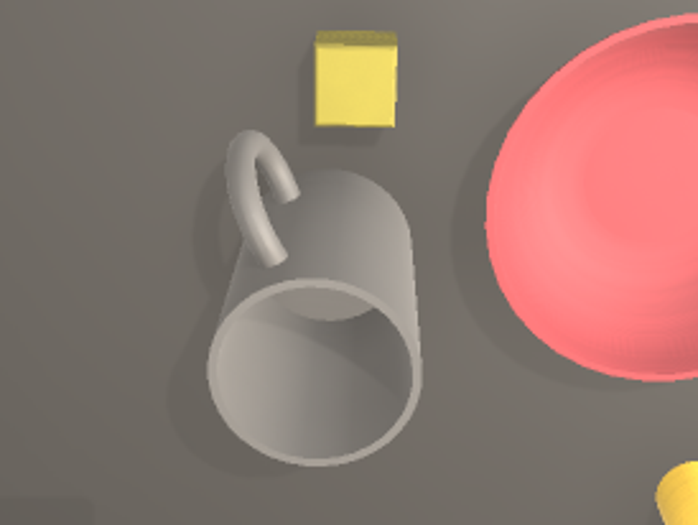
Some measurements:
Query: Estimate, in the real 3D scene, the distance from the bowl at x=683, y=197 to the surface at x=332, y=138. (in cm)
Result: Around 14.6 cm, point to point.
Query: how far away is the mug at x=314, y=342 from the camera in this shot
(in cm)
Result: About 43.4 cm.
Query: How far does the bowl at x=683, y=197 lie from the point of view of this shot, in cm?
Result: The bowl at x=683, y=197 sits about 42.9 cm away.
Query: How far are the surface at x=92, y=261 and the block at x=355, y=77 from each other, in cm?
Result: My estimate is 14.7 cm.
